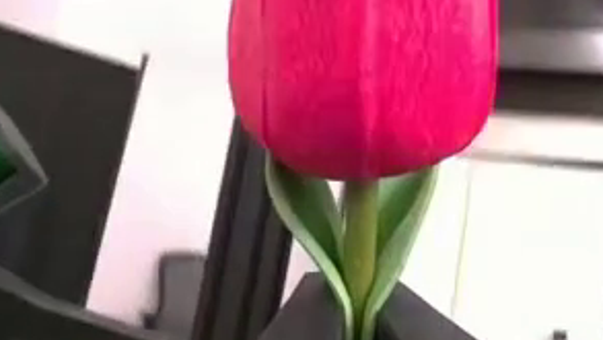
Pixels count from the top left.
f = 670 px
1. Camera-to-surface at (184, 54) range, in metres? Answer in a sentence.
The estimated depth of the surface at (184, 54) from the camera is 3.21 meters.
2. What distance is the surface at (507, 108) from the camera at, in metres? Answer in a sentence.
The surface at (507, 108) lies at roughly 3.30 meters from the camera.
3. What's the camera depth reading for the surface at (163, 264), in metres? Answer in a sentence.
Relative to the camera, the surface at (163, 264) sits at a depth of 3.26 meters.
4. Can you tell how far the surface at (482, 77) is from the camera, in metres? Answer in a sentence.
From the viewpoint of this photo, the surface at (482, 77) is 0.09 meters away.
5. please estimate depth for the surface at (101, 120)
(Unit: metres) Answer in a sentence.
The surface at (101, 120) sits 2.32 meters from the camera.
